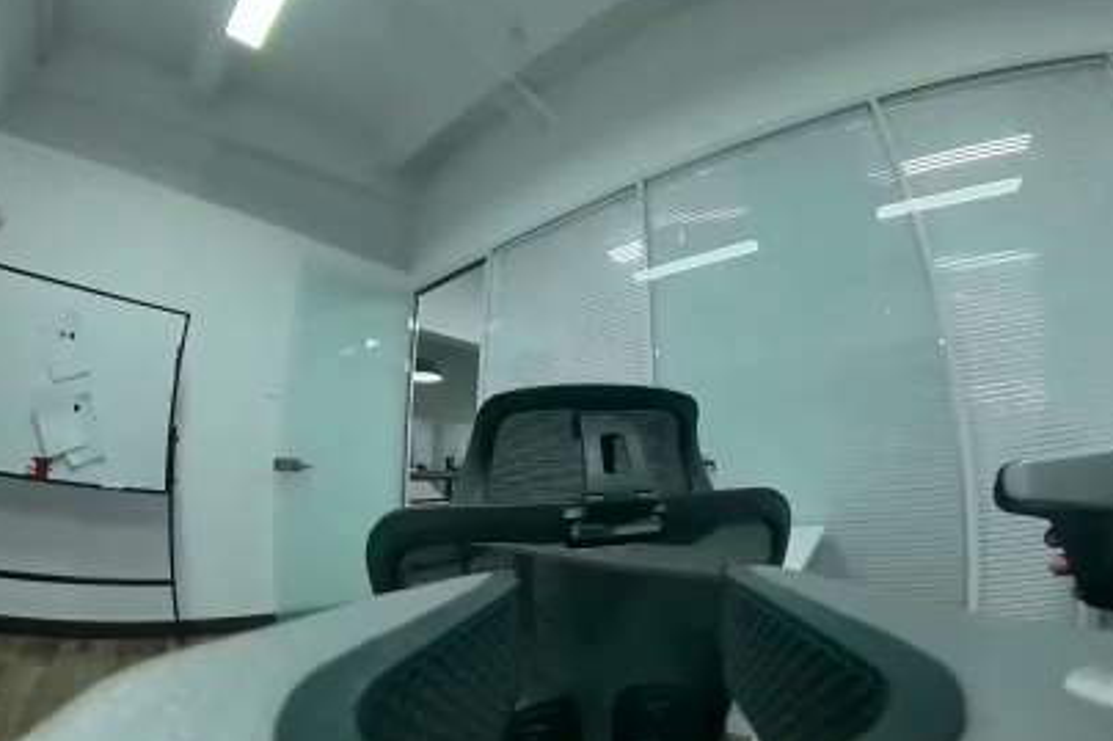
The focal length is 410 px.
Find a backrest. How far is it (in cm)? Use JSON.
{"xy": [544, 442], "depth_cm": 48.1}
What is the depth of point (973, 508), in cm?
101.3
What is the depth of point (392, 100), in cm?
237.5
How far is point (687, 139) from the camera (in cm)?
182.6
